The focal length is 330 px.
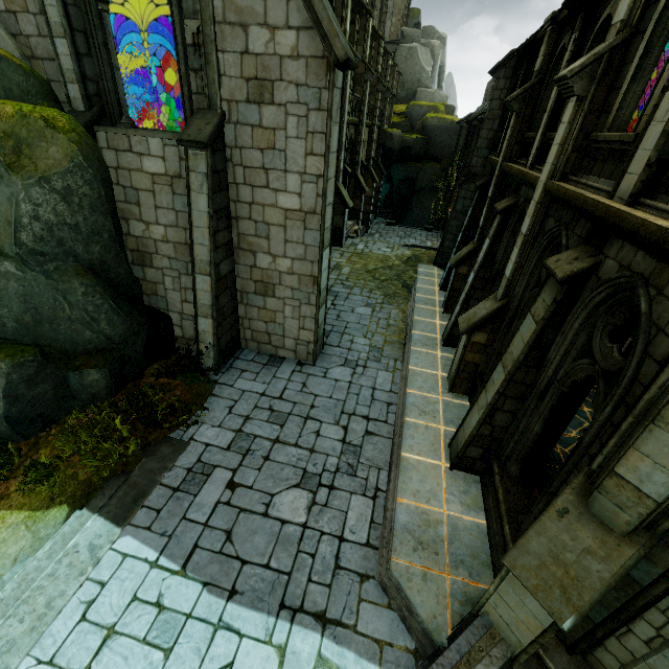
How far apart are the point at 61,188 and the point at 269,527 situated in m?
7.75

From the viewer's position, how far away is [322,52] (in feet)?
21.6

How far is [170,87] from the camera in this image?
1012 centimetres

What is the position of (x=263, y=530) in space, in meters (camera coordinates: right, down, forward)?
(-1.30, 3.62, 6.18)

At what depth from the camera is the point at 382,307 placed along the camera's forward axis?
14.2m

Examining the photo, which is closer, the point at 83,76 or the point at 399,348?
the point at 83,76

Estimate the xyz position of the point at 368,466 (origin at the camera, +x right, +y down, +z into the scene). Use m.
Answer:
(0.76, 2.98, 7.53)

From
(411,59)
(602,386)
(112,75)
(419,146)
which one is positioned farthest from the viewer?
(411,59)

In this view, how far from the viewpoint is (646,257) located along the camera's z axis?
3.73m

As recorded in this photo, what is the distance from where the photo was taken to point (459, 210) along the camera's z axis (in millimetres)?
16328

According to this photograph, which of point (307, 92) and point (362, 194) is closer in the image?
point (307, 92)

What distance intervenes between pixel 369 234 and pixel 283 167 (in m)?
24.6

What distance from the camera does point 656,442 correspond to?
9.68 ft

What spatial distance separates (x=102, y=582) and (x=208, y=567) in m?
1.59

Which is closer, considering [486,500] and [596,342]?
[596,342]

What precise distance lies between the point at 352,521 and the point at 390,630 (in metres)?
1.72

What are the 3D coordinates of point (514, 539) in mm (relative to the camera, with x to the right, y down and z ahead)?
(2822, 3214, 5234)

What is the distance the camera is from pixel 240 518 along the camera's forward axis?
6324 millimetres

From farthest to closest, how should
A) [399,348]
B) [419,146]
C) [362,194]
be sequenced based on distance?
[419,146]
[362,194]
[399,348]

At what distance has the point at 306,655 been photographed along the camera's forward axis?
188 inches

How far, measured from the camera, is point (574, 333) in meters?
4.90

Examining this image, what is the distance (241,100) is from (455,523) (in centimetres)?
976

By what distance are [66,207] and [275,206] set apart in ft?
14.2
